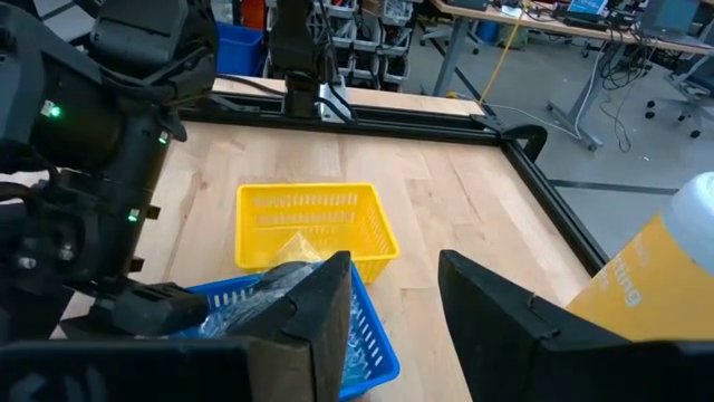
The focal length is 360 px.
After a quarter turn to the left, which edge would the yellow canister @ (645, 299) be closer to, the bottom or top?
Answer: Top
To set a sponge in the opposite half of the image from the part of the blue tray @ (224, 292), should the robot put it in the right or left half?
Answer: Right
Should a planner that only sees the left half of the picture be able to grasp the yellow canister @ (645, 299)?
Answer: No
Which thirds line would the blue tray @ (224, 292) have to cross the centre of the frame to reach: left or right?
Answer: Right
